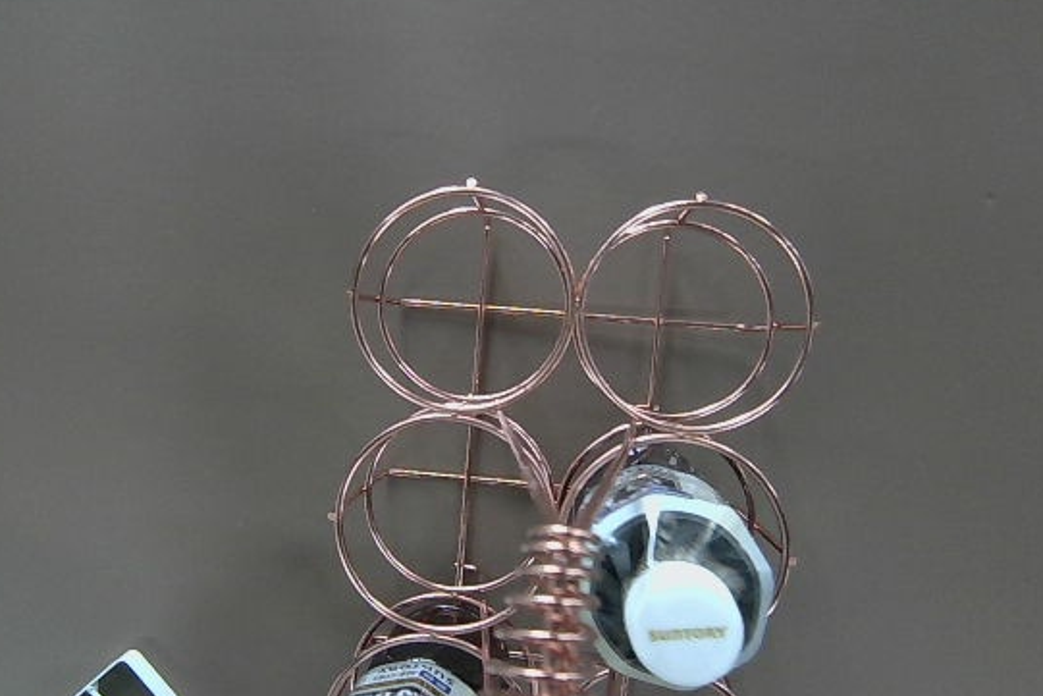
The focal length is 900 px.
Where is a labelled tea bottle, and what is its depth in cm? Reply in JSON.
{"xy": [687, 579], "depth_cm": 25.7}
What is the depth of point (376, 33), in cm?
45.7
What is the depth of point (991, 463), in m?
0.439
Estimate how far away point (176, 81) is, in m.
0.466
